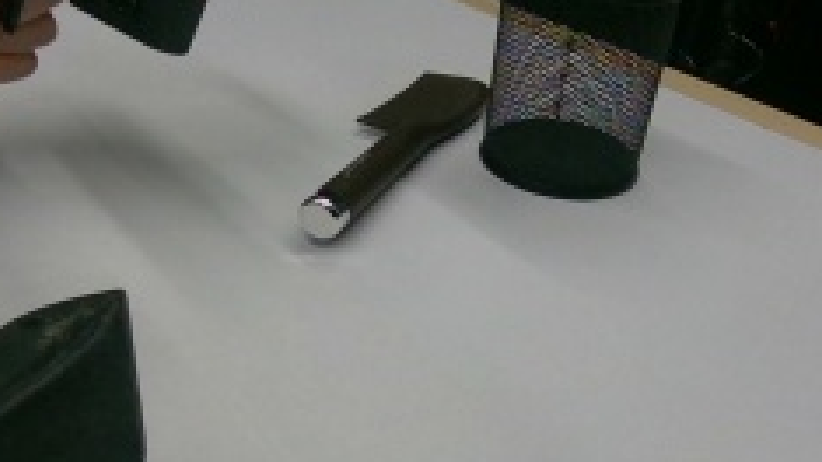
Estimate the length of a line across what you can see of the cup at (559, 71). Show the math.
True size ≈ 7.8 cm
Endpoints: (494, 64), (660, 83)
Size in the image = √((660 - 494)² + (83 - 64)²) = 167 px
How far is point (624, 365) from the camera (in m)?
0.268
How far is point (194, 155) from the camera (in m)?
0.371
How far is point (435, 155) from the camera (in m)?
0.395
